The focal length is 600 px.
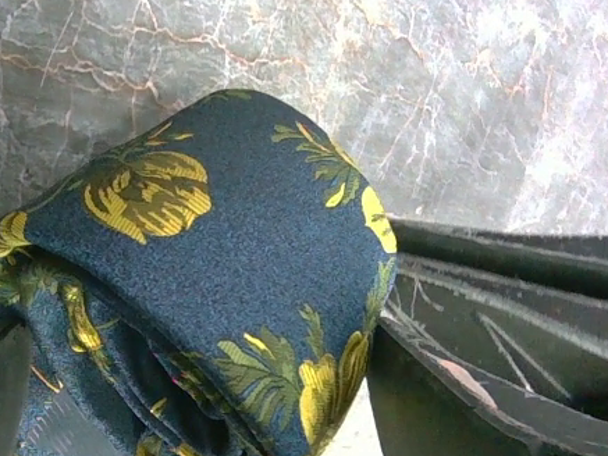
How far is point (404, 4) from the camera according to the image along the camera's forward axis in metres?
0.206

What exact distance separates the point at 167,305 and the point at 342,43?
0.122 metres

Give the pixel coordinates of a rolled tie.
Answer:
(214, 285)

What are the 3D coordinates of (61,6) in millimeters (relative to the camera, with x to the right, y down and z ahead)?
(-54, -50, 129)

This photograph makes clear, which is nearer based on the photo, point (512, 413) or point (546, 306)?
point (512, 413)

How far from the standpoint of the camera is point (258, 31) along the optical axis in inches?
6.64

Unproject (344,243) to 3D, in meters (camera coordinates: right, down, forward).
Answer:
(0.007, 0.003, 0.124)

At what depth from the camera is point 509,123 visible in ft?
0.891

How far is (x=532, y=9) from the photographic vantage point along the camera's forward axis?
25.7 centimetres

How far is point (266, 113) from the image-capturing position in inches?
5.26

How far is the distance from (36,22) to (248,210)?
0.065 metres

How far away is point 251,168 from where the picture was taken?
119 mm

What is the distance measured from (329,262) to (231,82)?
7.1cm

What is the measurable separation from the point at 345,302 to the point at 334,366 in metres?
0.013

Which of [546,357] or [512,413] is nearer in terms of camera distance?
[512,413]

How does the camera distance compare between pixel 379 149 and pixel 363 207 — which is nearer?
pixel 363 207

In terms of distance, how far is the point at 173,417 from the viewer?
0.118 m

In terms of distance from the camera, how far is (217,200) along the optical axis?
11.1cm
